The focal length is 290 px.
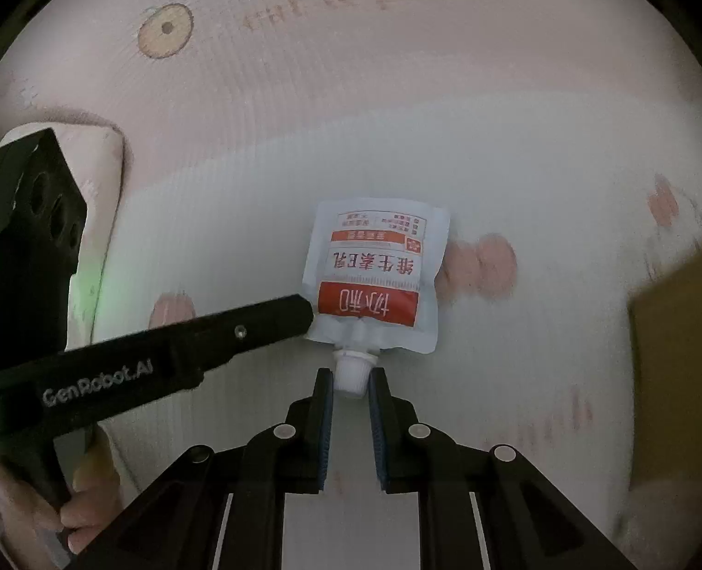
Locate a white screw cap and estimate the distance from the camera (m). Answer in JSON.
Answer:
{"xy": [354, 374], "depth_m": 0.109}

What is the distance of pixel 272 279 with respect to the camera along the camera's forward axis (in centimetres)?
14.2

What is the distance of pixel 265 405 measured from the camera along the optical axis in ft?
0.416

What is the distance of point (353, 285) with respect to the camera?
0.117 m

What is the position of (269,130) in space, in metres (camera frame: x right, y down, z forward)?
(-0.055, -0.107, 0.170)

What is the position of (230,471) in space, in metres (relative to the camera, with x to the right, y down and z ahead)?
(-0.032, 0.049, 0.058)

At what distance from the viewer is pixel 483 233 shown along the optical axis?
0.453ft

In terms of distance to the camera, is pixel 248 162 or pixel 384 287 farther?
pixel 248 162

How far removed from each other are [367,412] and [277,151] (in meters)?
0.160

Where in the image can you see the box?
(679, 360)

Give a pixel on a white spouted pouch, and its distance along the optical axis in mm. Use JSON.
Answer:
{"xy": [374, 267], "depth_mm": 118}

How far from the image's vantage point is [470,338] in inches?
4.92

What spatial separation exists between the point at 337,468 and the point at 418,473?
0.071 m

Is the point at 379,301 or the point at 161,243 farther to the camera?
the point at 161,243

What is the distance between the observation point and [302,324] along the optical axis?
0.365 ft

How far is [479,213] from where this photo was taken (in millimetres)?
141

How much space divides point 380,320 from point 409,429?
0.049 m

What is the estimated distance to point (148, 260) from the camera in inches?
6.10

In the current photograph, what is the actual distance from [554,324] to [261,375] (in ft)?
0.509
